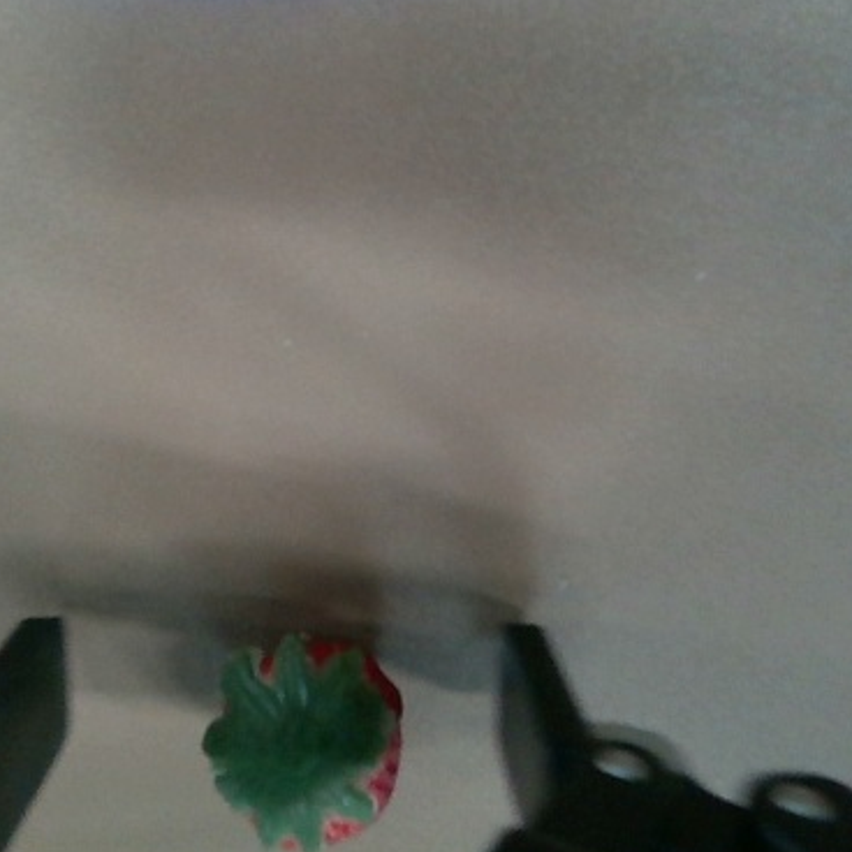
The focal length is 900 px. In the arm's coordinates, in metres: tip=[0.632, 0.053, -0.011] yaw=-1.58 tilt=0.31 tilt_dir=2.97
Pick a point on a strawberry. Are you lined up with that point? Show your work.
Strawberry: at (304, 739)
Where the gripper would land: (289, 653)
Offset right in the picture ≈ 0.005 m
Offset up in the picture ≈ 0.007 m (measured parallel to the ground, though from here the point appears below the landing spot)
Picture right, in the arm's axes = (cos(yaw), sin(yaw)) = (cos(-1.58), sin(-1.58)) = (-0.009, -1.000)
Picture up, in the arm's axes = (-sin(yaw), cos(yaw)) = (1.000, -0.009)
Move = offset right * picture right + offset up * picture up = 0.005 * (-0.009, -1.000) + 0.007 * (1.000, -0.009) = (0.007, -0.005) m
New position = tip + move = (0.632, 0.053) + (0.007, -0.005) = (0.639, 0.048) m
Length of the move = sqrt(0.007^2 + (-0.005)^2) = 0.009 m
Lined up (within 0.02 m)? 0.009 < 0.02, so yes
